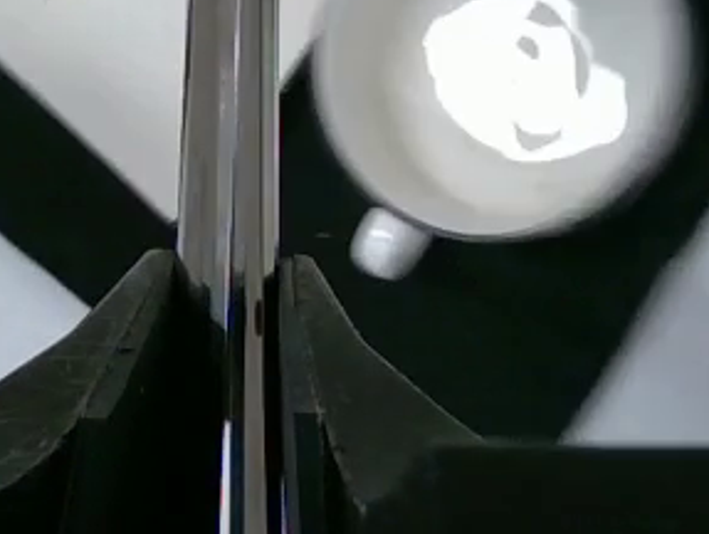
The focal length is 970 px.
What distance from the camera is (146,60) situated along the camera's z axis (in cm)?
35.9

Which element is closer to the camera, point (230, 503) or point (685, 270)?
point (230, 503)

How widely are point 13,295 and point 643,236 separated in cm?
26.0

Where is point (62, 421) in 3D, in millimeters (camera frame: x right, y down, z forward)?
(-25, 13, 84)

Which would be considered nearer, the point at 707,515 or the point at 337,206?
the point at 707,515

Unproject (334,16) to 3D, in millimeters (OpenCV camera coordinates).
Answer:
(-6, -76, 290)

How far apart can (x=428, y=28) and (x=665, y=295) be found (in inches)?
4.46

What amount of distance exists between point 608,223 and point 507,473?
283 millimetres

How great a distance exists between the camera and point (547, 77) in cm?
30.2

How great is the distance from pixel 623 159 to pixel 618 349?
2.86 inches

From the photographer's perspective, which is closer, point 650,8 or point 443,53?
point 650,8

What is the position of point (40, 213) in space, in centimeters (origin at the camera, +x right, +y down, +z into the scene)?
(-12.9, -2.2, 38.9)

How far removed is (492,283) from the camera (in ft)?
1.063

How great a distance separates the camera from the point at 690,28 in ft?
0.968

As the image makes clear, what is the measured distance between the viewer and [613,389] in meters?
0.327

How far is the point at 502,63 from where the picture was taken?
31.0cm

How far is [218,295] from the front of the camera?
119 mm

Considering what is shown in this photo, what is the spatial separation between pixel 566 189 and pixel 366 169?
0.191 ft

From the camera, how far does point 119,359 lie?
0.328ft

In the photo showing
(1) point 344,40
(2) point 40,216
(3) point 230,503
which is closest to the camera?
(3) point 230,503

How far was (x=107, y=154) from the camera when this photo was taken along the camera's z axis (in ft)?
1.199

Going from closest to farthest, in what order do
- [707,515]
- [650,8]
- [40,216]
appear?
[707,515]
[650,8]
[40,216]

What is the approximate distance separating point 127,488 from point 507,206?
20.1cm
